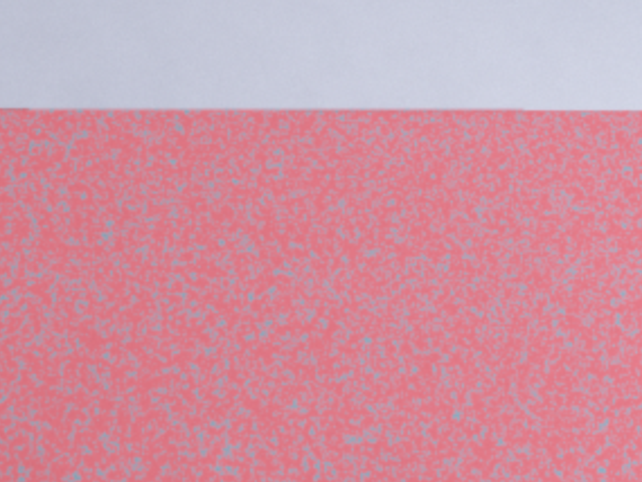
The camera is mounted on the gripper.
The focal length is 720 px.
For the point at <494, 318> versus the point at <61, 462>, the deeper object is the point at <494, 318>.
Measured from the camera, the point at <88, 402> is 24.9 cm away.
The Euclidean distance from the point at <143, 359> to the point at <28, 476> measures 5.3 cm.
